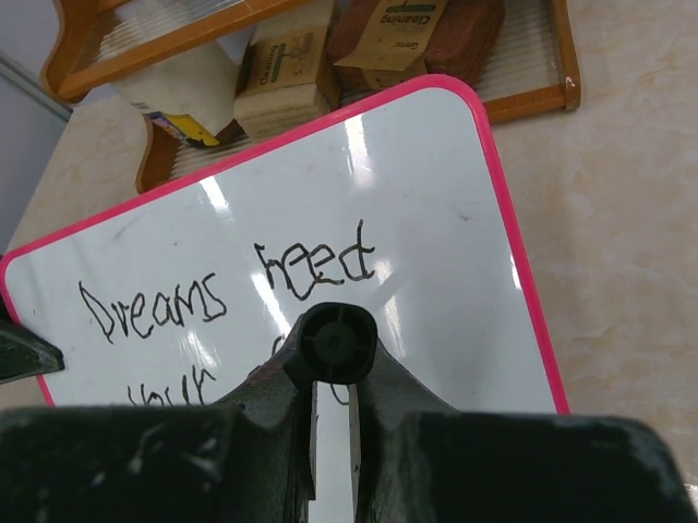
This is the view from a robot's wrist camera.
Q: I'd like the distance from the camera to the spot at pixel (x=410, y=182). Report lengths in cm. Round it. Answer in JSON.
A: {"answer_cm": 21}
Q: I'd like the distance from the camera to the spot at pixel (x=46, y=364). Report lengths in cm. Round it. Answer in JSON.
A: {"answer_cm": 30}
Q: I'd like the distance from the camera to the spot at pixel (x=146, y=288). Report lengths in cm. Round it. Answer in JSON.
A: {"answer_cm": 27}
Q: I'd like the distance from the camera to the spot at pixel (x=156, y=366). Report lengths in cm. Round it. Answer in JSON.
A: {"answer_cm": 28}
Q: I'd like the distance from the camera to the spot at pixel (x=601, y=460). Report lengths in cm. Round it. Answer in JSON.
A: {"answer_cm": 3}
